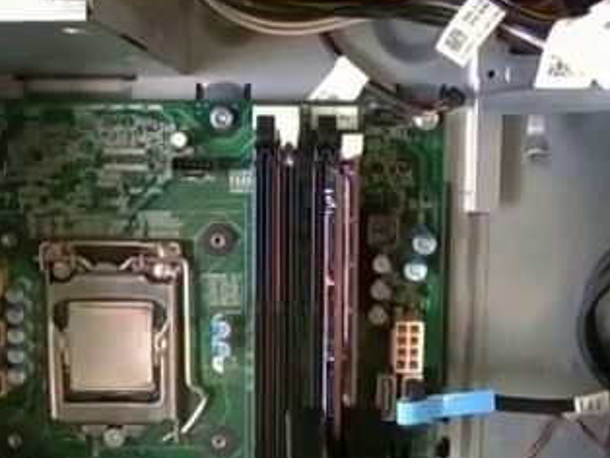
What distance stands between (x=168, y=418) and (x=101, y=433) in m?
0.025

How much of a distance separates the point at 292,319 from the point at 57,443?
99 millimetres

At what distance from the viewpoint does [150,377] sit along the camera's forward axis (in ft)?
0.904

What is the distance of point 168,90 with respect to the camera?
0.894 ft

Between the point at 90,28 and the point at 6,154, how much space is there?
146mm

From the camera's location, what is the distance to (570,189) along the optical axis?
0.966 feet

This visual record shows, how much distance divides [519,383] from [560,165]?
0.086m

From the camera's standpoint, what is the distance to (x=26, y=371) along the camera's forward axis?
0.903 feet

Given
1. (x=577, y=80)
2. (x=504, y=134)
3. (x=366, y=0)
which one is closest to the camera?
(x=577, y=80)

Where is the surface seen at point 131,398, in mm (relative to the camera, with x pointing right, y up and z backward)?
(-63, -61, -277)

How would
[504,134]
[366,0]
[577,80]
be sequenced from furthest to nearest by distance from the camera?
[504,134]
[366,0]
[577,80]

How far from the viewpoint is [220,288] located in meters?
0.277

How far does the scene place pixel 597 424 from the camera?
0.280m

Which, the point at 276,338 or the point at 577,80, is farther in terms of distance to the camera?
the point at 276,338

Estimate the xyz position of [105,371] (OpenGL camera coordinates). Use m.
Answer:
(-0.071, -0.051, -0.274)

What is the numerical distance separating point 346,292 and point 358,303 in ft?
0.045

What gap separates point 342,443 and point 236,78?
16.5 centimetres

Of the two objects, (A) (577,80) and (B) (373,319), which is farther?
(B) (373,319)

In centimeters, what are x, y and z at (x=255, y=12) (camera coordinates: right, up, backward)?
(-1.7, 7.3, -25.7)

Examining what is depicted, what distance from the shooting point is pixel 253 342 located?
276 millimetres

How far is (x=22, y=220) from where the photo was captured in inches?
10.61

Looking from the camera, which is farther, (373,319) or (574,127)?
(574,127)

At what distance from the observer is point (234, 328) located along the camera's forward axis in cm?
27.9
